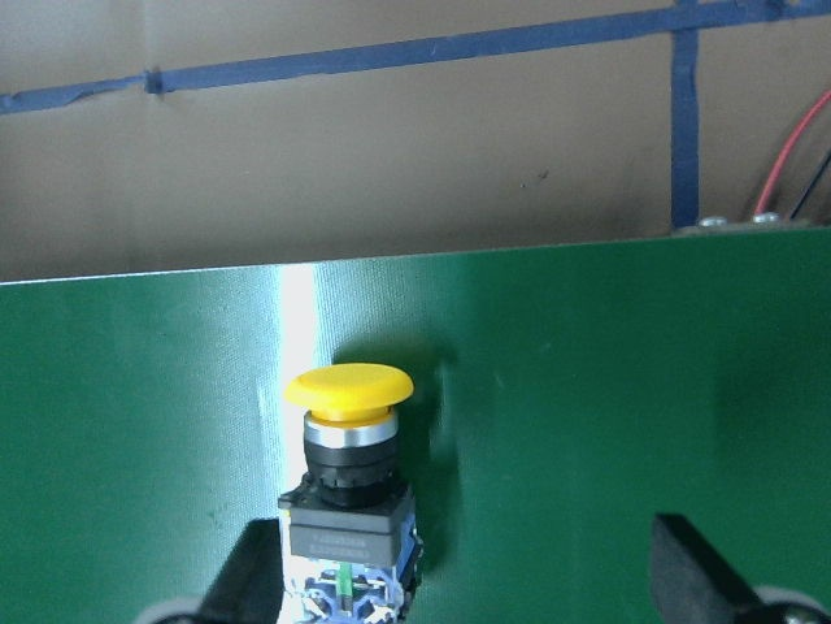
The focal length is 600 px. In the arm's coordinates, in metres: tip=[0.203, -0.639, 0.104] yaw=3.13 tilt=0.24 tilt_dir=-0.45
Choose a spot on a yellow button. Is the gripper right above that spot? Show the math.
Yellow button: at (347, 476)
Spot straight below the gripper: (481, 485)
Error right in the picture ≈ -0.036 m
Error up in the picture ≈ 0.009 m
Picture right, in the arm's axes = (cos(yaw), sin(yaw)) = (cos(3.13), sin(3.13)) = (-1.000, 0.012)
Picture up, in the arm's axes = (-sin(yaw), cos(yaw)) = (-0.012, -1.000)
Move = error right × picture right + error up × picture up = -0.036 × (-1.000, 0.012) + 0.009 × (-0.012, -1.000) = (0.036, -0.009) m
Target = tip + move = (0.203, -0.639) + (0.036, -0.009) = (0.239, -0.648) m
Distance to move = √(0.036² + (-0.009)²) = 0.037 m
Lined up (within 0.02 m)? 0.037 ≥ 0.02, so no
